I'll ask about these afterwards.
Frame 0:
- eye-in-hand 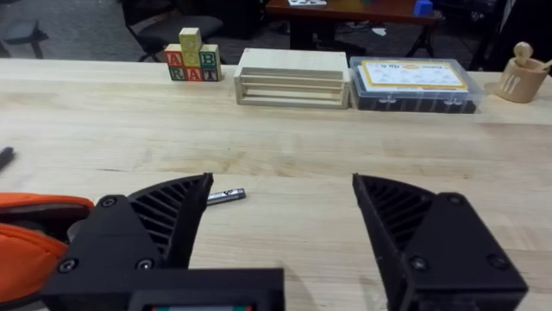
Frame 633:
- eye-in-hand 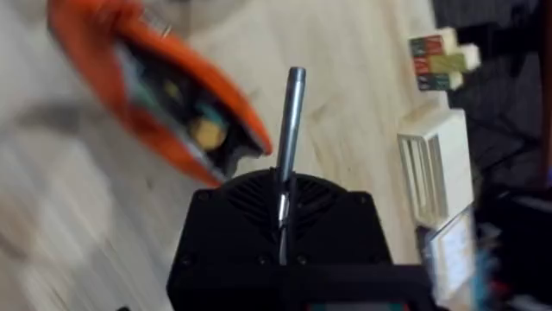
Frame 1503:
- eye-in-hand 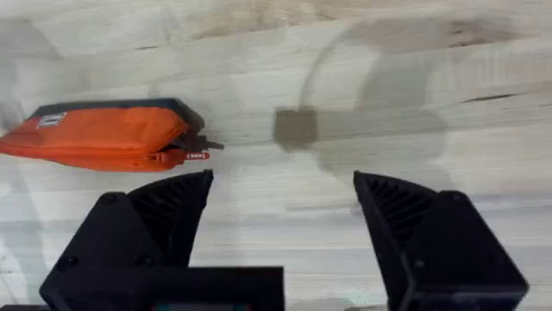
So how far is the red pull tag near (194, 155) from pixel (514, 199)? 39.1 cm
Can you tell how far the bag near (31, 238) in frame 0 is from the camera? 24.7 cm
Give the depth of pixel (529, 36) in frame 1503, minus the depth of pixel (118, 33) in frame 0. -287.3 cm
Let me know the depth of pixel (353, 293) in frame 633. 9.7 cm
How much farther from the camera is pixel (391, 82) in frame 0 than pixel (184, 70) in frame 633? 23.2 cm
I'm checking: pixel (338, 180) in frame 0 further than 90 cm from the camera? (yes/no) no
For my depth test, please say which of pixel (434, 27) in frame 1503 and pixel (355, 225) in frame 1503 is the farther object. pixel (355, 225) in frame 1503
